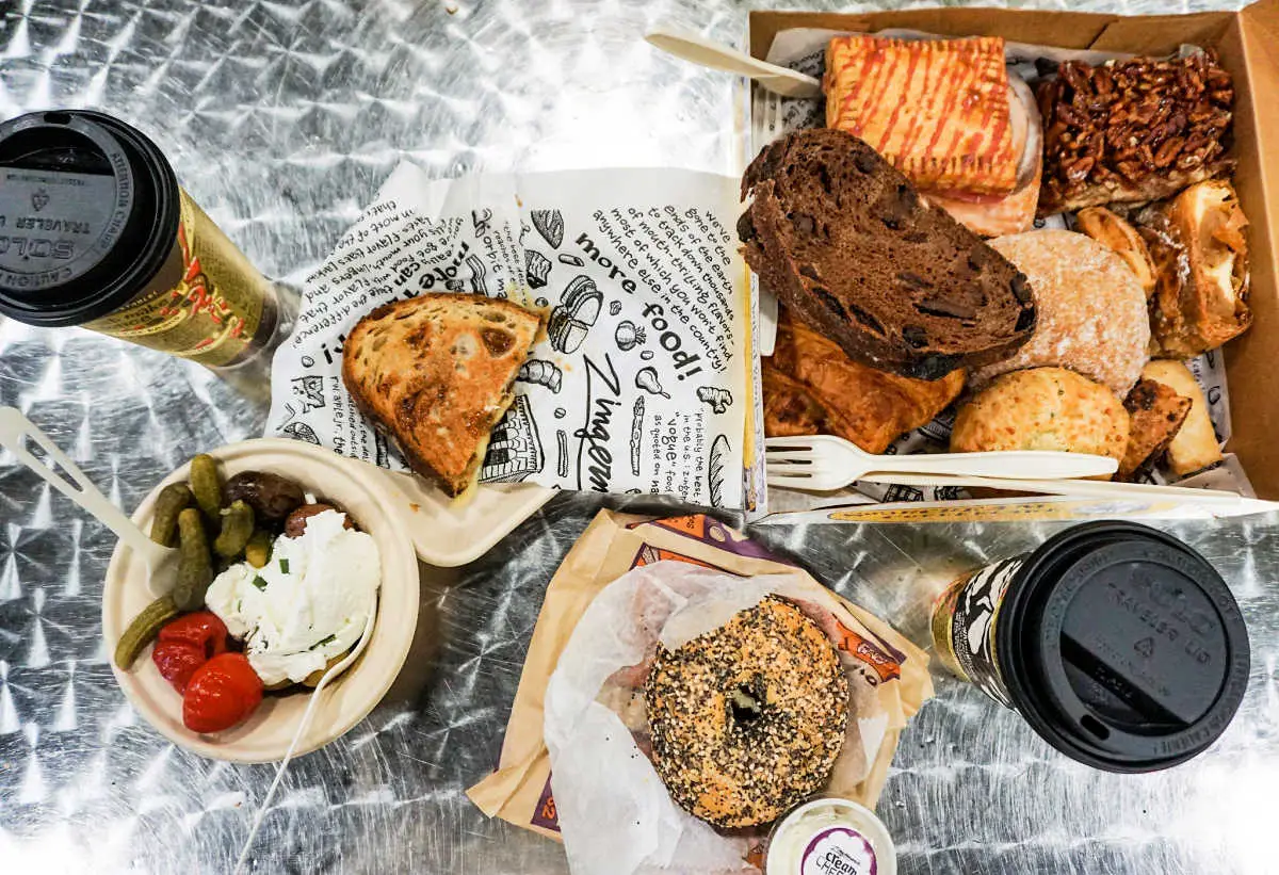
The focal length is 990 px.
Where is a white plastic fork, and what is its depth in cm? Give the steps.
Pixel: (856, 464)
Opposite edges: (763, 460), (1117, 466)
Apparent size = √((1117 - 763)² + (466 - 460)²) = 354 px
Actual size ≈ 16.0 cm
Depth = focal length · actual size / apparent size = 990 · 16.0 / 354 = 44.7 cm
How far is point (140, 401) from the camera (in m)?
0.53
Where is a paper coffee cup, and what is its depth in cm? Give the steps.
Pixel: (1104, 645)
Opposite edges: (935, 604), (1247, 678)
Apparent size = √((1247 - 935)² + (678 - 604)²) = 321 px
Actual size ≈ 13.0 cm
Depth = focal length · actual size / apparent size = 990 · 13.0 / 321 = 40.1 cm
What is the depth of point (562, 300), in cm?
48.4
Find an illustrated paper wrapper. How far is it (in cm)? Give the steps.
Pixel: (596, 306)
Opposite edges: (308, 282), (746, 356)
Apparent size = √((746 - 308)² + (356 - 282)²) = 444 px
Actual size ≈ 20.8 cm
Depth = focal length · actual size / apparent size = 990 · 20.8 / 444 = 46.4 cm
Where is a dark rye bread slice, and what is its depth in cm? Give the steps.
Pixel: (876, 259)
Opposite edges: (746, 169), (1009, 353)
Apparent size = √((1009 - 746)² + (353 - 169)²) = 321 px
Actual size ≈ 13.9 cm
Depth = focal length · actual size / apparent size = 990 · 13.9 / 321 = 42.9 cm
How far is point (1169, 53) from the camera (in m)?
0.50
